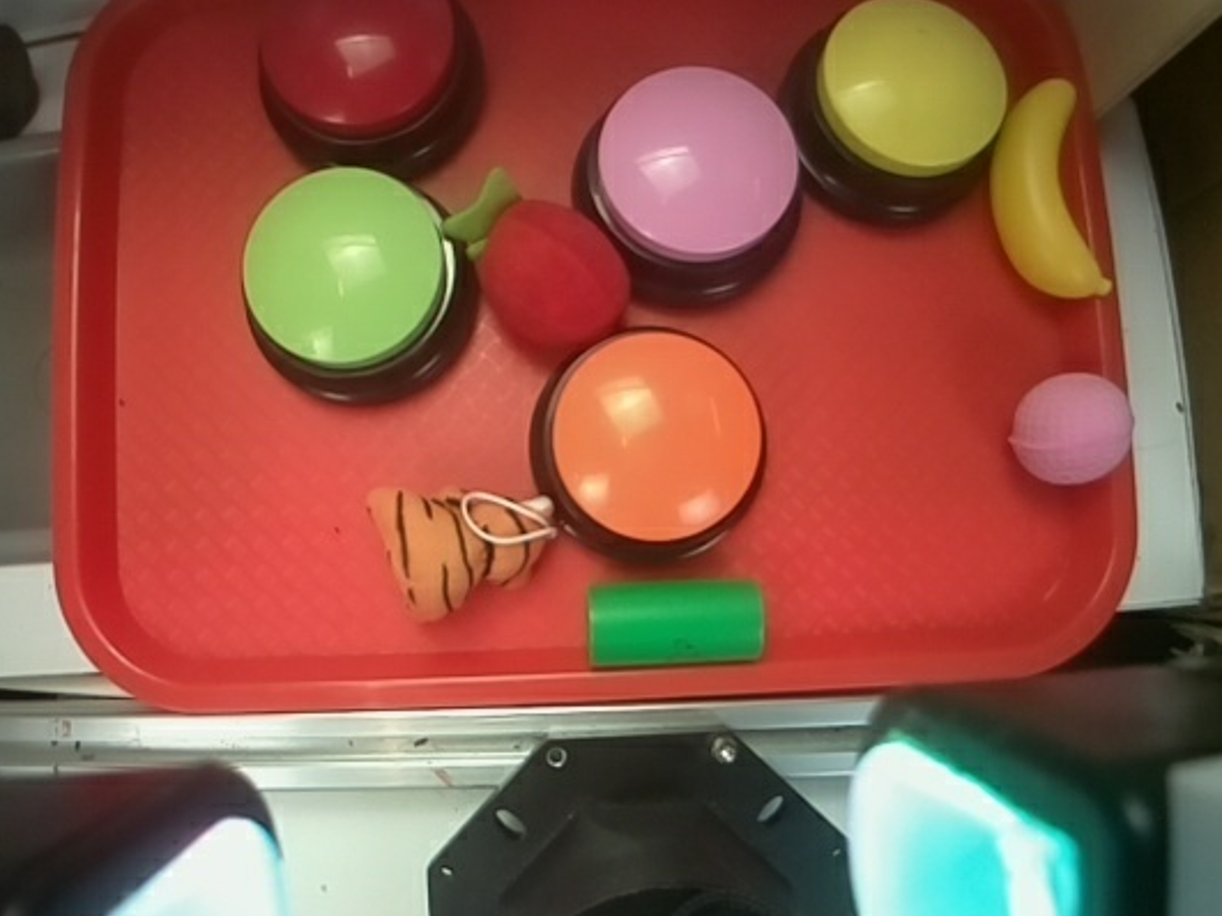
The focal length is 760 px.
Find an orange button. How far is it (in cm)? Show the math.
Location: (654, 436)
Edge pixels: (569, 527), (733, 362)
Size in pixels = sqrt((733 - 569)**2 + (527 - 362)**2) = 233 px
Real size ~ 8.1 cm
Depth = focal length * real size / size in pixels = 760 * 8.1 / 233 = 26.4 cm
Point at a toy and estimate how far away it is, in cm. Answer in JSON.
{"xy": [449, 548], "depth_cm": 25.0}
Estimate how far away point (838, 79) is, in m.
0.27
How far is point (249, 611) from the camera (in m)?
0.28
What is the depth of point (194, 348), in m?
0.29
